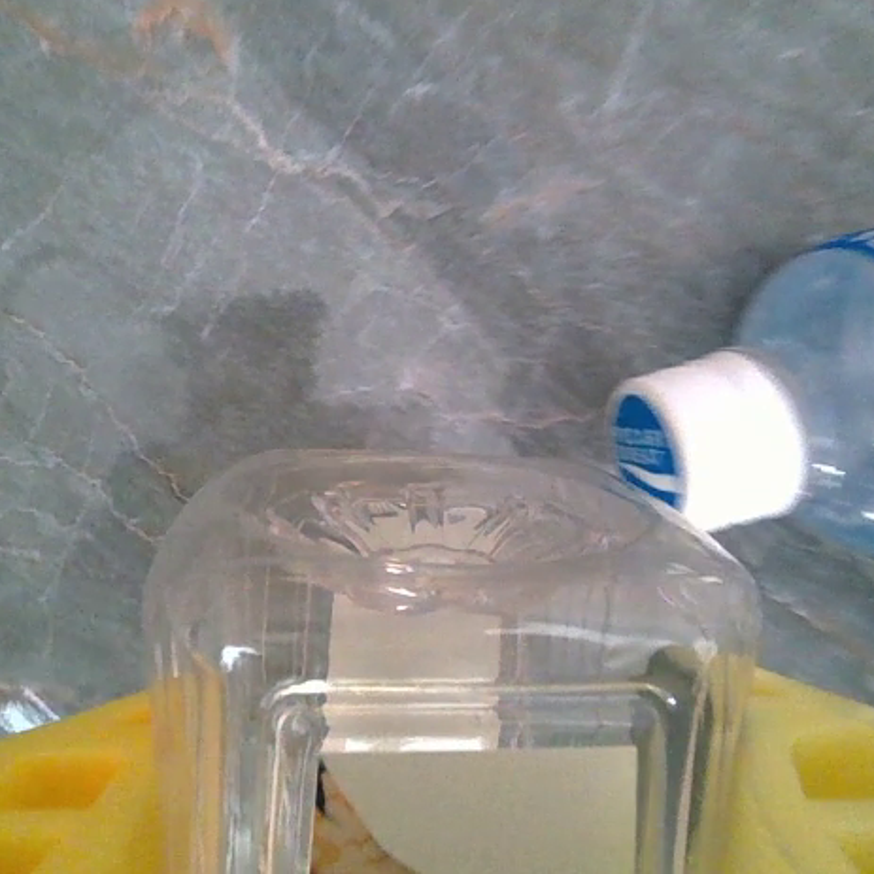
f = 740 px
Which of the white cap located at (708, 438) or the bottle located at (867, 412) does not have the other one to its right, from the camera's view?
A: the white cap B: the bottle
B: the bottle
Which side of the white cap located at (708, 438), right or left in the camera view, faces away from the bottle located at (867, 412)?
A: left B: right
A: left
